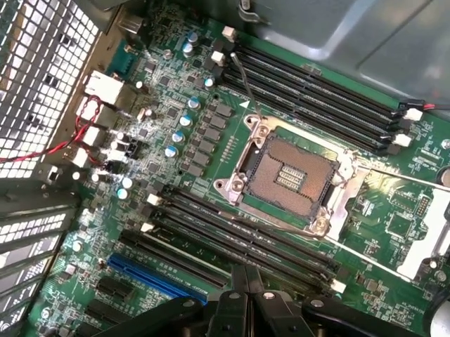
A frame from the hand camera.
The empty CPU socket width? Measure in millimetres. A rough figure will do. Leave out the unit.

57

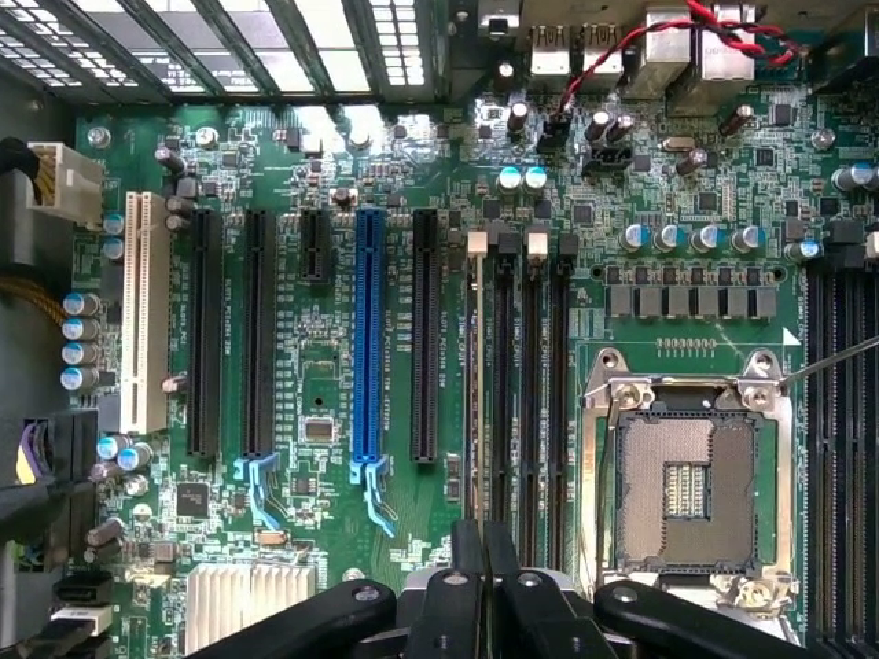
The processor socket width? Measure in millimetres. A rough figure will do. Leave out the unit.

49

